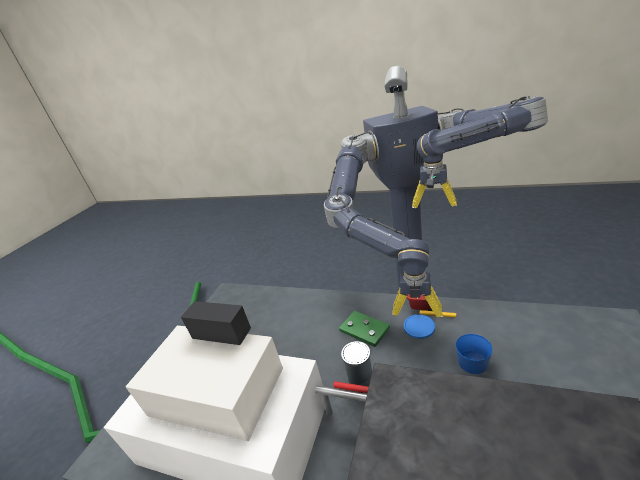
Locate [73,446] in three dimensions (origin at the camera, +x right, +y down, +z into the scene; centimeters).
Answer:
(-142.2, 119.1, 205.7)

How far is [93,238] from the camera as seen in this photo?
459.8cm

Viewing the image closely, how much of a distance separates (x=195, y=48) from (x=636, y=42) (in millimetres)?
4093

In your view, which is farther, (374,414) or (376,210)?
(376,210)

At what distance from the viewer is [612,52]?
290.5 centimetres

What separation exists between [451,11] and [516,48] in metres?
0.647

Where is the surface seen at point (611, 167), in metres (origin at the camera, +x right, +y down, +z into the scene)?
(2.740, -0.681, 3.352)

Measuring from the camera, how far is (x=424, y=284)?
1.081 metres

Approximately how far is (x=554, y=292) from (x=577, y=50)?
209.9 centimetres

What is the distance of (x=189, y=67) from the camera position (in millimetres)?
4106

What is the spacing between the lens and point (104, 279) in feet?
11.940

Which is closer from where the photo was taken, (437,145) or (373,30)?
(437,145)

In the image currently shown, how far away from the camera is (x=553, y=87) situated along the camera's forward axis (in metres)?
3.154

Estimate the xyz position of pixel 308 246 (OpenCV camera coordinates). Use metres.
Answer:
(-0.111, 0.063, 3.442)

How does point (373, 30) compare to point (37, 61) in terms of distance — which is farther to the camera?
point (37, 61)

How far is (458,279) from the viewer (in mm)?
2648

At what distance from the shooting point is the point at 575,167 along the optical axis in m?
3.445

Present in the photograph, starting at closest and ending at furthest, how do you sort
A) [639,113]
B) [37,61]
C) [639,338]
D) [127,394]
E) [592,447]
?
[592,447], [639,338], [127,394], [639,113], [37,61]

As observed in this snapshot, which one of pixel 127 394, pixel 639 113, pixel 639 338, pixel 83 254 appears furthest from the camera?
pixel 83 254

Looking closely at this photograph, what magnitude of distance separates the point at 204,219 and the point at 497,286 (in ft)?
11.053

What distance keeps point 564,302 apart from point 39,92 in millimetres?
6607

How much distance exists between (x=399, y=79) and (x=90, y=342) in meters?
2.940

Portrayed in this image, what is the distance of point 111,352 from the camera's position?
105.51 inches
